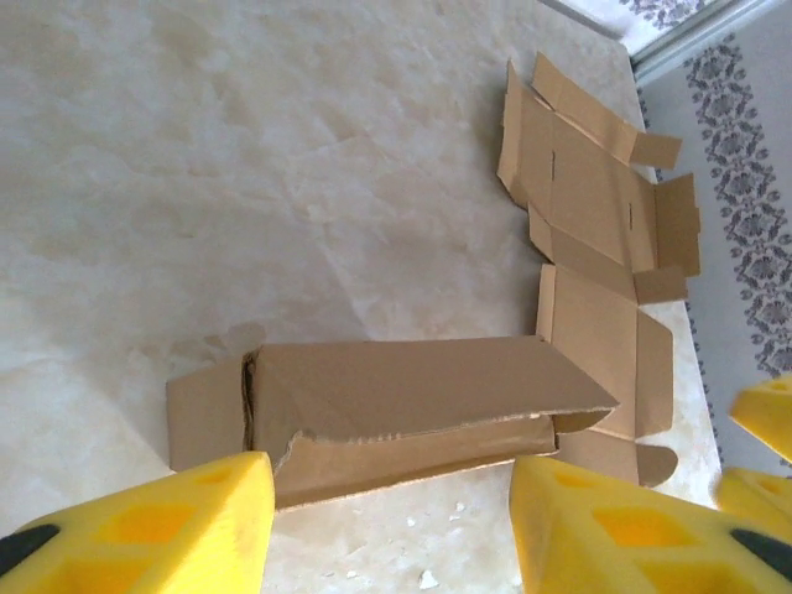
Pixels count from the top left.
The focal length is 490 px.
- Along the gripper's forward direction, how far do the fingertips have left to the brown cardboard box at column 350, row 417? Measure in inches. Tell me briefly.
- Close to 1.9 inches.
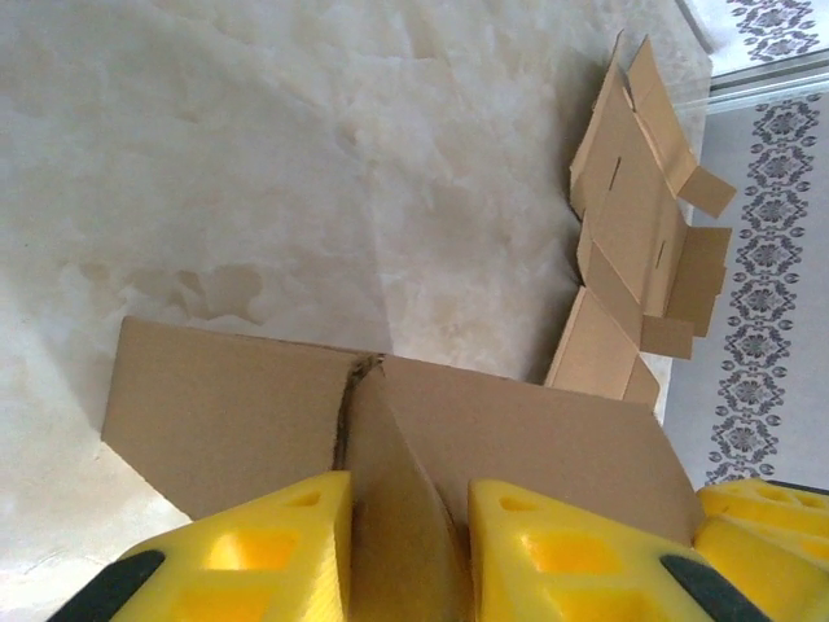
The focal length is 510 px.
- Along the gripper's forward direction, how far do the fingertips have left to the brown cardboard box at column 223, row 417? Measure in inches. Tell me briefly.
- Close to 1.6 inches.
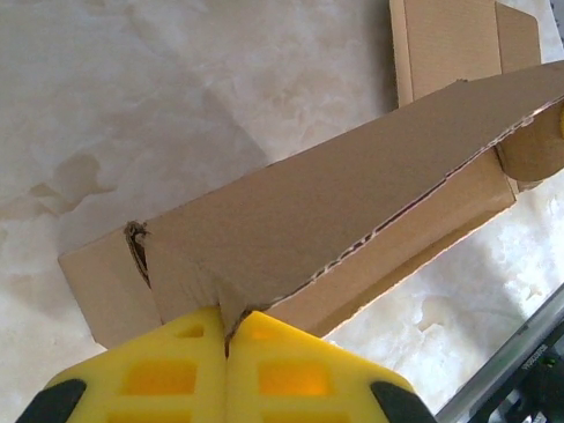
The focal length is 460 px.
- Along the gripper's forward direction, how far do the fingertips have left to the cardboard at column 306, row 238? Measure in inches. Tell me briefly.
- Close to 0.3 inches.
